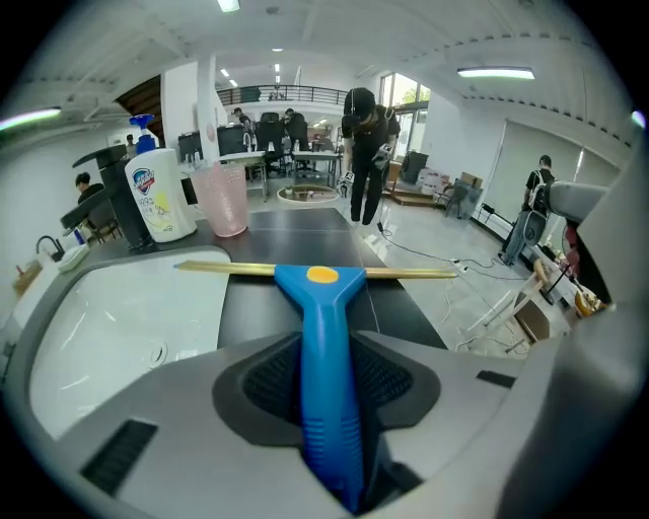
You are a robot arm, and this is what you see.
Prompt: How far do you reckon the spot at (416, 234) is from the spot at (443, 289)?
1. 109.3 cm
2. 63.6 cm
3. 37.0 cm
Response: 1.

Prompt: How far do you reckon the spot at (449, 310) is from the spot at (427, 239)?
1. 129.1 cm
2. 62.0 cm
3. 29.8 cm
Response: 1.

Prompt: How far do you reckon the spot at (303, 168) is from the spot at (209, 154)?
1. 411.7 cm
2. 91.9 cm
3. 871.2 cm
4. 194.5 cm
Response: 4.

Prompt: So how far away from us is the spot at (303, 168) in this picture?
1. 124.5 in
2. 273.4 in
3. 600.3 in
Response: 1.

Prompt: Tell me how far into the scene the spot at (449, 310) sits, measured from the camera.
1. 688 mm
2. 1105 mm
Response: 2.

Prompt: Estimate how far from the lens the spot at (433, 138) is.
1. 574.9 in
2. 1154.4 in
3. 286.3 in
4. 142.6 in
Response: 4.

